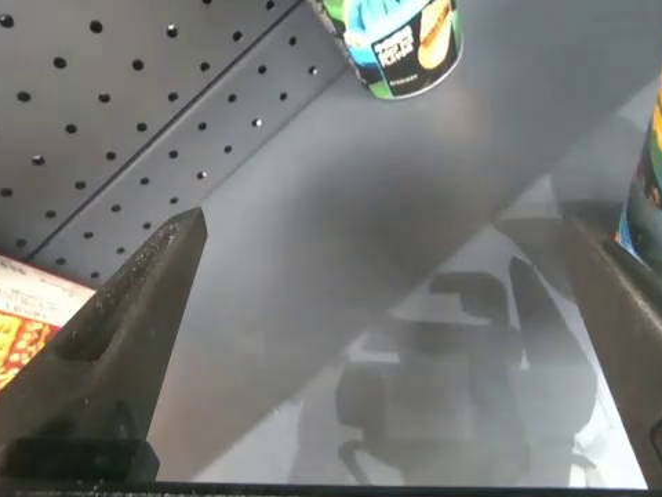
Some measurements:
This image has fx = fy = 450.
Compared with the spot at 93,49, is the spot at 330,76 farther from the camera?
yes
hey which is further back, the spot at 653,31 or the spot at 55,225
spot at 55,225
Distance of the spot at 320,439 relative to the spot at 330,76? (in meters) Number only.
0.222
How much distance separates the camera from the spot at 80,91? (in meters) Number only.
0.234
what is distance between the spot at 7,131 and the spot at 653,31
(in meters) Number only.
0.329
